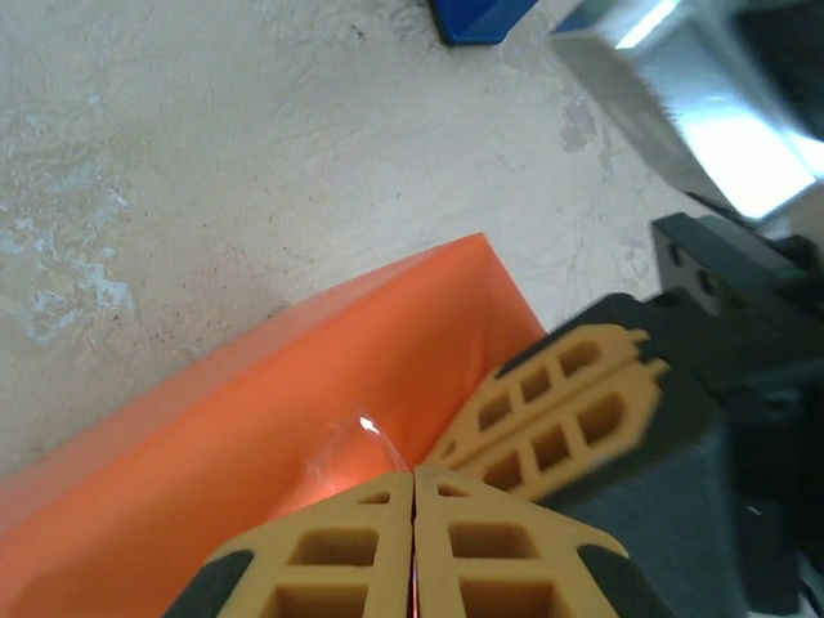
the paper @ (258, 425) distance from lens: 101 mm
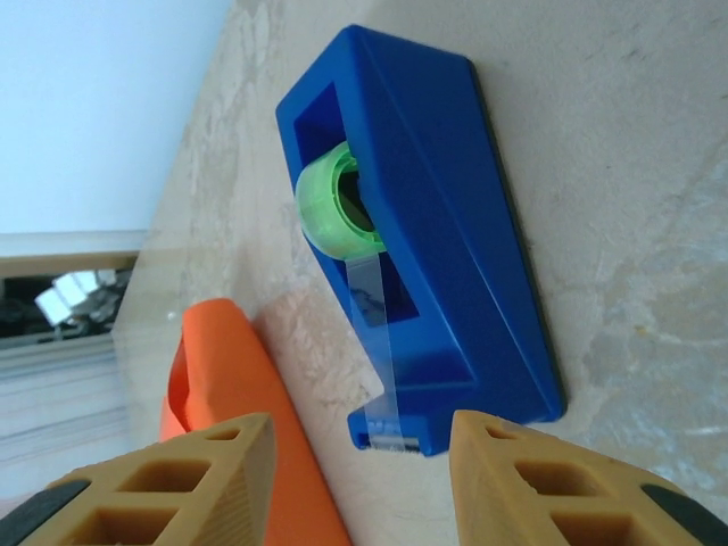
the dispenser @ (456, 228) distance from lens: 155 mm
